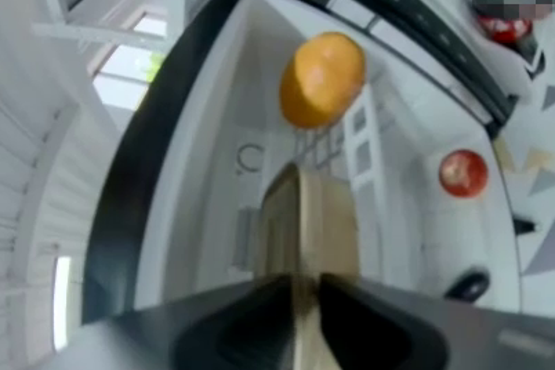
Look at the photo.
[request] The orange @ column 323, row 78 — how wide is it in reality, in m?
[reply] 0.060
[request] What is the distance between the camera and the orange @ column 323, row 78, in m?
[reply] 0.147
